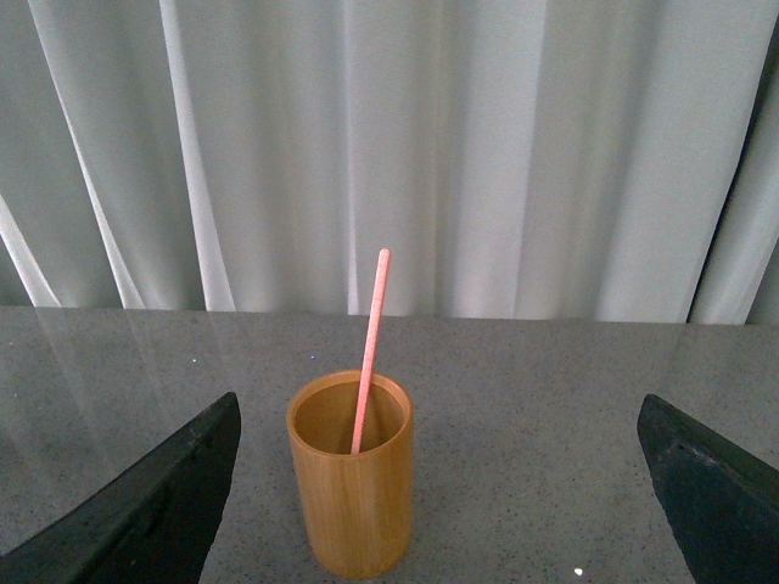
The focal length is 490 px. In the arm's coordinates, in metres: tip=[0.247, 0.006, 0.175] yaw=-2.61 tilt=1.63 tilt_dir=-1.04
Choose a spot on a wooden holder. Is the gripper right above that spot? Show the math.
Wooden holder: pixel (351, 512)
Where the gripper would land: below the image
Gap right in the image ≈ -0.038 m
Gap up in the image ≈ 0.133 m
Image right, in the arm's axes = (cos(yaw), sin(yaw)) = (cos(-2.61), sin(-2.61)) = (-0.862, -0.507)
Image up, in the arm's axes = (-sin(yaw), cos(yaw)) = (0.507, -0.862)
Move = gap right · image right + gap up · image up = -0.038 · (-0.862, -0.507) + 0.133 · (0.507, -0.862) = (0.100, -0.095) m
Target = tip + move = (0.247, 0.006) + (0.100, -0.095) = (0.347, -0.089) m
Distance to move = √(0.100² + (-0.095)²) = 0.138 m
Lined up (within 0.02 m)? 0.138 ≥ 0.02, so no
